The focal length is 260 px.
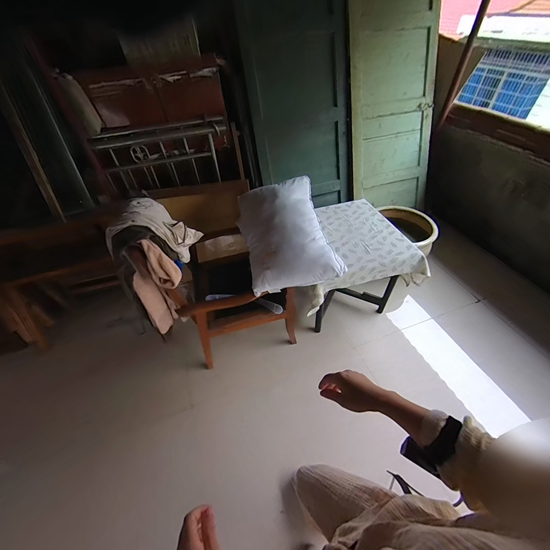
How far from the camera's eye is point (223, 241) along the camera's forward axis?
6.592 ft

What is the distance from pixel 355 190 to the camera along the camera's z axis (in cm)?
214.4

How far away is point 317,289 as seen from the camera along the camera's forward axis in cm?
131.1

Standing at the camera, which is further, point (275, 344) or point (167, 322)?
point (275, 344)

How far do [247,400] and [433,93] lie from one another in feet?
8.655

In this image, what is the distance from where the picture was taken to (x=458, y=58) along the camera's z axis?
1.938 m

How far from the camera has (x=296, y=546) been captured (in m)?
1.045

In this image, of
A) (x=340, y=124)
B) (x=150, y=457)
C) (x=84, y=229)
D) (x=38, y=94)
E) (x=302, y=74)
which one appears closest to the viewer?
(x=38, y=94)

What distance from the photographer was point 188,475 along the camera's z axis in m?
1.307

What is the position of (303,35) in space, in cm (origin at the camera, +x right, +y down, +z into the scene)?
(18.4, -153.4, 166.1)

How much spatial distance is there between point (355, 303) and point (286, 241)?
3.083 feet

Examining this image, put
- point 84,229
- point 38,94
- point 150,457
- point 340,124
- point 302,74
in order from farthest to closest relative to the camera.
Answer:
point 340,124
point 302,74
point 84,229
point 150,457
point 38,94

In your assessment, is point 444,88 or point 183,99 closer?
point 183,99

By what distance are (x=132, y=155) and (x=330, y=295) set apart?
62.40 inches

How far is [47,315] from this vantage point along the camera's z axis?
175.6 cm

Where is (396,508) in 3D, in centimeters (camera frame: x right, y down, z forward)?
(19.6, 37.5, 41.6)

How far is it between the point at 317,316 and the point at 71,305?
1696 millimetres

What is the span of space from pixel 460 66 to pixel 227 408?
9.469 feet

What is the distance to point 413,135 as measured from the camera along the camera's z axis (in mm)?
2104

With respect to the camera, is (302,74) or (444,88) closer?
(302,74)

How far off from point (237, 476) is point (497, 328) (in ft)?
6.056

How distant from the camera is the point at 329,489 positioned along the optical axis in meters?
0.629

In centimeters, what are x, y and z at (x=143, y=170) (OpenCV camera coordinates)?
(-84.6, -67.4, 166.9)
